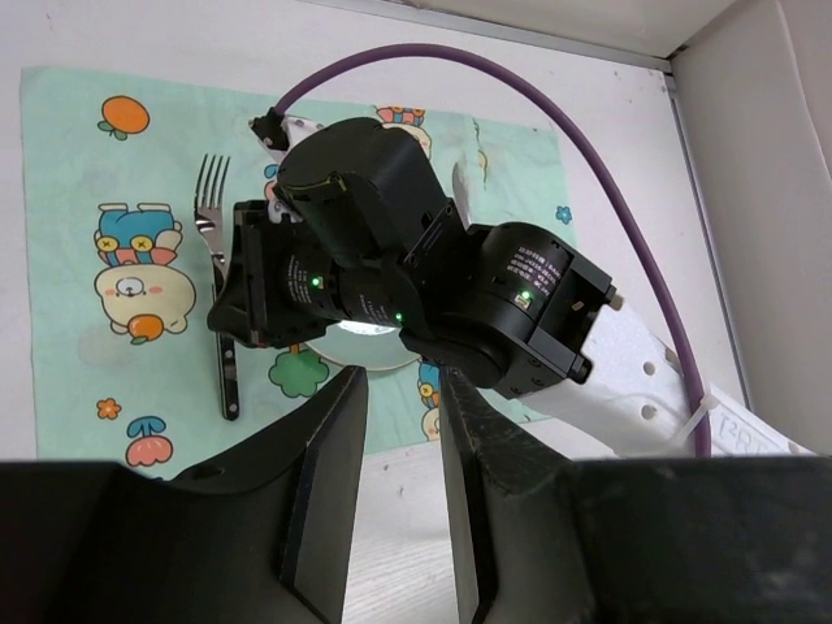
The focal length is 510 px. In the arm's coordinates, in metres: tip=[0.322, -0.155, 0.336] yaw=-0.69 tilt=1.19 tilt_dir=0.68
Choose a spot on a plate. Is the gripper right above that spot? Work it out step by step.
Plate: pixel (373, 347)
Where the gripper would land: (247, 424)
Offset right in the image ≈ 0.112 m
Offset up in the image ≈ 0.075 m
Image right, in the arm's axes = (cos(yaw), sin(yaw)) = (cos(-0.69), sin(-0.69)) = (0.771, -0.637)
Image up, in the arm's axes = (-sin(yaw), cos(yaw)) = (0.637, 0.771)
Move = offset right × image right + offset up × image up = 0.112 × (0.771, -0.637) + 0.075 × (0.637, 0.771) = (0.134, -0.014) m
Target = tip + move = (0.322, -0.155) + (0.134, -0.014) = (0.456, -0.169) m
Distance to move = √(0.134² + (-0.014)²) = 0.135 m
Lined up (within 0.02 m)? 0.135 ≥ 0.02, so no
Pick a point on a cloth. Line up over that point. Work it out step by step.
Cloth: pixel (117, 143)
Where the gripper would land: (247, 424)
Offset right in the image ≈ -0.126 m
Offset up in the image ≈ 0.232 m
Image right, in the arm's axes = (cos(yaw), sin(yaw)) = (cos(-0.69), sin(-0.69)) = (0.771, -0.637)
Image up, in the arm's axes = (-sin(yaw), cos(yaw)) = (0.637, 0.771)
Move = offset right × image right + offset up × image up = -0.126 × (0.771, -0.637) + 0.232 × (0.637, 0.771) = (0.051, 0.259) m
Target = tip + move = (0.322, -0.155) + (0.051, 0.259) = (0.373, 0.104) m
Distance to move = √(0.051² + 0.259²) = 0.264 m
Lined up before moving (within 0.02 m)? 0.264 ≥ 0.02, so no
